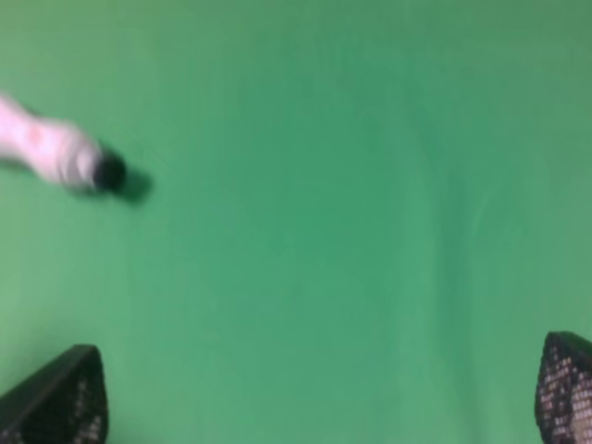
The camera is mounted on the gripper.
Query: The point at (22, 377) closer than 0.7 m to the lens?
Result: Yes
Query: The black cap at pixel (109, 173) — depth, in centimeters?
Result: 39.6 cm
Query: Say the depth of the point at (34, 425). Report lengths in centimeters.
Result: 8.9 cm
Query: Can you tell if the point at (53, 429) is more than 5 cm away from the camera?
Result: Yes
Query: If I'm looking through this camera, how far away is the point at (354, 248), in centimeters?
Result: 37.7 cm
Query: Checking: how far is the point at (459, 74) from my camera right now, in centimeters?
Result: 40.9 cm
